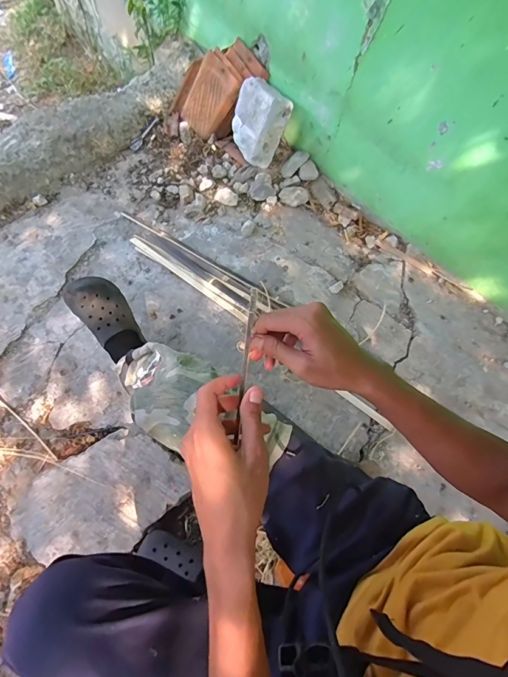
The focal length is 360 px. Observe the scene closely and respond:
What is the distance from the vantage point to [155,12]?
160.8 centimetres

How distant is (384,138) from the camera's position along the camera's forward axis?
1110mm

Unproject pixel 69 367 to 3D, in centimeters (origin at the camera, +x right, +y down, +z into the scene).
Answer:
(-51.5, 8.1, 101.6)

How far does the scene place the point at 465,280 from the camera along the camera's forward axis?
1148 mm

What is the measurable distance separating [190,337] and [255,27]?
43.61 inches

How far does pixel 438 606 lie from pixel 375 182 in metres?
1.177

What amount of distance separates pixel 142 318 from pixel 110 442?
0.387m

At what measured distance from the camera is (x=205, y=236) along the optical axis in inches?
50.14

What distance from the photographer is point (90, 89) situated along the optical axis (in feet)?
7.196

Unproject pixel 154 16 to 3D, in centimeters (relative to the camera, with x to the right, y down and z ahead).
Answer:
(-44.3, -143.7, 162.1)

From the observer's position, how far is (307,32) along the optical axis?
1.108 metres

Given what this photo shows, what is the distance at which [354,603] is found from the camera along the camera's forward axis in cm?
48.3

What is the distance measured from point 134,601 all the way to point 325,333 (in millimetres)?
366

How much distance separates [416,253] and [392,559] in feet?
3.398

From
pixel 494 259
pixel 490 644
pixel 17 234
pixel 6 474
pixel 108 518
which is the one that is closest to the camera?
pixel 490 644

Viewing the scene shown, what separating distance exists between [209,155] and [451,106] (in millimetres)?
854

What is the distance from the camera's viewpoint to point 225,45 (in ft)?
4.619

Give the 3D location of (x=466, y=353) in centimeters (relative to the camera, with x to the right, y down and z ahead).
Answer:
(62.7, 4.4, 107.3)

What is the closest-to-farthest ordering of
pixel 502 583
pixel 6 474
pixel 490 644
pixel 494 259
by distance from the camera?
pixel 490 644 → pixel 502 583 → pixel 6 474 → pixel 494 259

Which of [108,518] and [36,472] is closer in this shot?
[108,518]

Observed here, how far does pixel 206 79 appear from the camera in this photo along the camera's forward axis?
4.419ft

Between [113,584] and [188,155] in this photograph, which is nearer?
[113,584]
